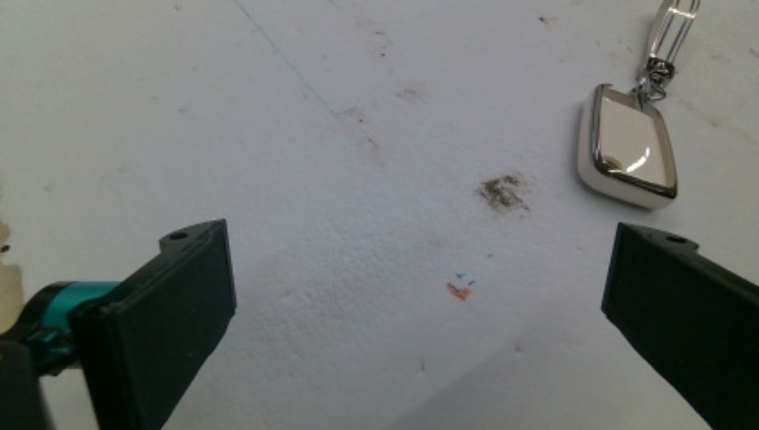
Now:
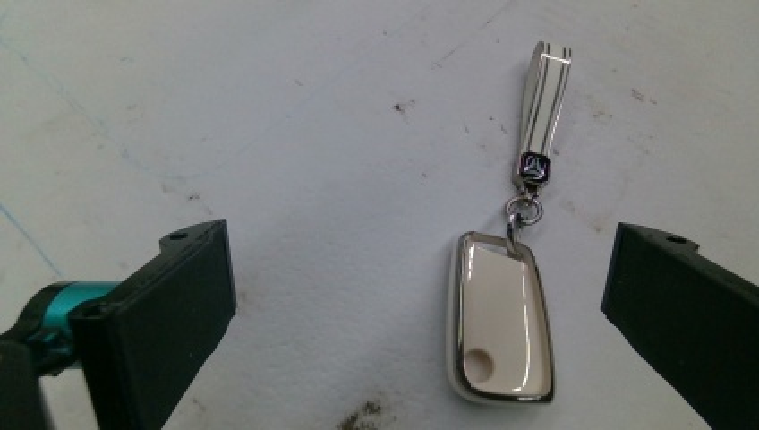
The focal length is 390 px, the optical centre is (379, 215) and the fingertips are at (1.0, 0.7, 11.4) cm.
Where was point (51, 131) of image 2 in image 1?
out of view
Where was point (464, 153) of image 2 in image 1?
[596, 55]
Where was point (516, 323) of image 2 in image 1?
[642, 151]
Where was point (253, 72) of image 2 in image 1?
out of view
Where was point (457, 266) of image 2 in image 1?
[593, 104]
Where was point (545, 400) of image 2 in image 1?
[668, 195]
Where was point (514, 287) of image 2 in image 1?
[642, 127]
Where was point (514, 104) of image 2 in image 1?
[640, 36]
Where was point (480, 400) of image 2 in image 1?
[608, 189]
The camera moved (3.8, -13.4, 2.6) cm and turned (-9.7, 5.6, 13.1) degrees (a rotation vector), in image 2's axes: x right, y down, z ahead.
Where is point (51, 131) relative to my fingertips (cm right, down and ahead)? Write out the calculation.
Same point in image 1: out of view, so can't triangulate
Depth by eye ≈ 19.3 cm
Right of the camera ≈ -16.5 cm
Down from the camera ≈ -4.2 cm
From the fingertips = (right, down, depth) - fingertips = (-16.5, -4.2, 19.3) - (1.0, 0.7, 11.4) = (-17.5, -4.9, 7.9) cm
Is that point where the fingertips would close? no
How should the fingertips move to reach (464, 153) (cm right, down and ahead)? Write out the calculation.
Same point in image 1: (596, 55)
Lens distortion: small
Without the rotation = (596, 55) rotated by (9.7, -5.6, -13.1) degrees = (516, -64)
Disparity in y = -64 - 153 = -217 px
Pixels from centre = -64 - 215 = -279 px
Depth = (focal length · move down - pixels from centre · move ahead) / disparity = (390 · (-13.4) - (-279) · 2.6) / (-217) = (-5226 - (-725.4)) / (-217) = -4500.6 / (-217) = 20.7 cm
Right of the camera = (x - centre x) · depth / focal length = (464 - 379) · 20.7 / 390 = 4.5 cm
Down from the camera = (y - centre y) · depth / focal length = (153 - 215) · 20.7 / 390 = -3.3 cm
From the fingertips = (right, down, depth) - fingertips = (4.5, -3.3, 20.7) - (1.0, 0.7, 11.4) = (3.5, -4.0, 9.3) cm
Is that point where the fingertips would close? no
